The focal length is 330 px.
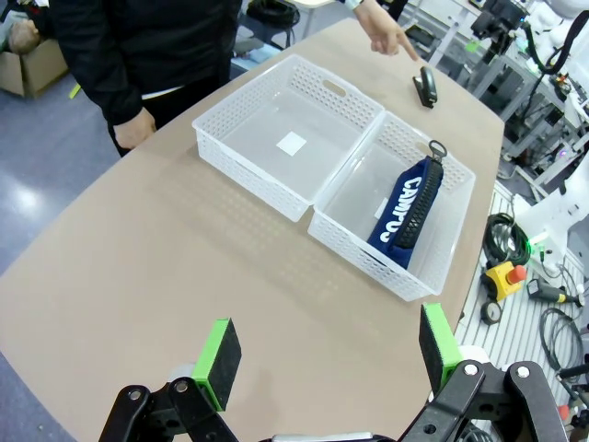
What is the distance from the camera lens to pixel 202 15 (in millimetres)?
507

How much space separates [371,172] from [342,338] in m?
0.307

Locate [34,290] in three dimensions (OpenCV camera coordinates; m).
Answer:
(-0.358, 0.088, 0.353)

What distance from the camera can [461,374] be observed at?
8.4 cm

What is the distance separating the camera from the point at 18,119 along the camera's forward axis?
1450 mm

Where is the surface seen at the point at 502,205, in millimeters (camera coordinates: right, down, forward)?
(618, -61, 860)

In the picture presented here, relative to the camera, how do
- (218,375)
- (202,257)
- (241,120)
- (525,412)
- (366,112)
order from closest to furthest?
(525,412)
(218,375)
(202,257)
(241,120)
(366,112)

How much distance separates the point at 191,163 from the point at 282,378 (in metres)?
0.350

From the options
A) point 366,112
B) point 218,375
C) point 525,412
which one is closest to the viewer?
point 525,412

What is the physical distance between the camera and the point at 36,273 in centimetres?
36.4

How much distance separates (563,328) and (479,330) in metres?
0.381

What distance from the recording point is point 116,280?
0.397 m

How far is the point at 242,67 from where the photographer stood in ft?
4.514

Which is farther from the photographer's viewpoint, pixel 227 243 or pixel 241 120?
pixel 241 120

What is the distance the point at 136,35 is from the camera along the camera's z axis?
46.2 centimetres

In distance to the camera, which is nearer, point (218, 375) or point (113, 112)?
point (218, 375)

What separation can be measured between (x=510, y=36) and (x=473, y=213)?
1.397 ft

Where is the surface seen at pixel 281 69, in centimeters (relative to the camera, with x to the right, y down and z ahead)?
(-2.7, -29.8, 58.7)

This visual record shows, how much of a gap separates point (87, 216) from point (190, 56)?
14.27 inches

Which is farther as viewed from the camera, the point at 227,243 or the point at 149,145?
the point at 149,145

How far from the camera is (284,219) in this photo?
1.660 ft

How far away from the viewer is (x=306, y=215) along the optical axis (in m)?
0.519

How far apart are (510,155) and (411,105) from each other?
6.284ft
